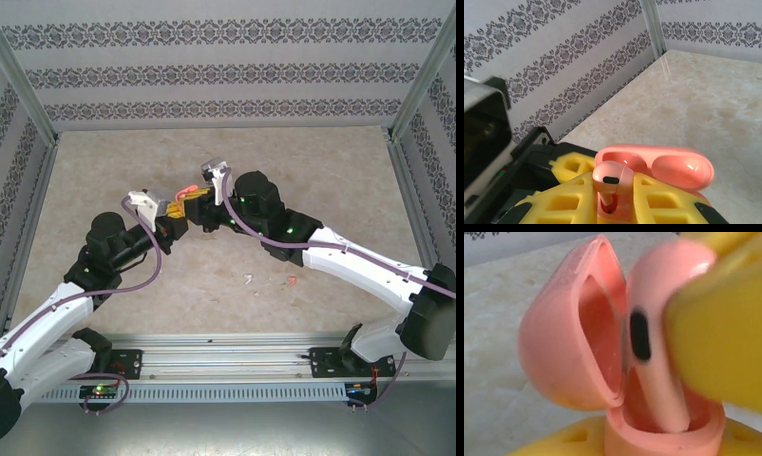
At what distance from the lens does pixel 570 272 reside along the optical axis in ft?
0.251

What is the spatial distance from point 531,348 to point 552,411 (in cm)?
38.4

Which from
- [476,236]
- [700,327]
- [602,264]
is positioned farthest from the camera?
[476,236]

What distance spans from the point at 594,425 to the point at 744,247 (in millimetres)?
47

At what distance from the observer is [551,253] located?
2.292 feet

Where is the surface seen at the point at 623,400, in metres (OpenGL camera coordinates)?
(0.002, -0.010, -0.071)

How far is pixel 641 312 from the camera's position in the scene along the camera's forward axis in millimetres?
60

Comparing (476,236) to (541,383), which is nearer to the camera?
(541,383)

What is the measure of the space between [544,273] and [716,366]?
0.615 metres

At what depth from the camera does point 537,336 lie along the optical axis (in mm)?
64

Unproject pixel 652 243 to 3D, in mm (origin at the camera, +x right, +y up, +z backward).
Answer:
(80, 201, -785)

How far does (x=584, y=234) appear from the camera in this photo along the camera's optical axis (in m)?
0.783

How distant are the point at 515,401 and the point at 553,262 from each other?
0.305 meters

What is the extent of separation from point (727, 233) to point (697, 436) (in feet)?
0.127

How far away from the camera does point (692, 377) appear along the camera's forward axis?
6.0cm

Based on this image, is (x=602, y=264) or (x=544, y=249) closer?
(x=602, y=264)

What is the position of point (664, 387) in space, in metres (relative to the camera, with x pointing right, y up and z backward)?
(0.008, -0.007, -0.064)

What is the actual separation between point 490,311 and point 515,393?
152mm

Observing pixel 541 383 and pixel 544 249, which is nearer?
pixel 541 383

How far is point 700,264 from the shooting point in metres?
0.060

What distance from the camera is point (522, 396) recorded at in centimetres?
45.1

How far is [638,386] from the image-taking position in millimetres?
73

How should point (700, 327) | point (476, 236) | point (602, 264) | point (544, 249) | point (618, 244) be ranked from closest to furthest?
1. point (700, 327)
2. point (602, 264)
3. point (476, 236)
4. point (544, 249)
5. point (618, 244)
